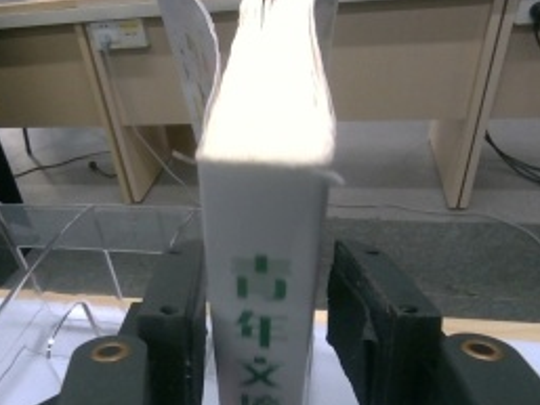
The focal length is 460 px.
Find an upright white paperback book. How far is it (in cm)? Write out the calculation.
Position in the image: (265, 307)
Opposite edges: (204, 245), (322, 245)
Size in the image = 322 - 204 = 118 px
True size ≈ 1.5 cm
Depth = focal length × true size / size in the image = 460 × 1.5 / 118 = 5.8 cm
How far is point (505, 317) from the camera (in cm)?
118.7
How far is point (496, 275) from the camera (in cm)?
131.1
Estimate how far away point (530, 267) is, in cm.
132.0
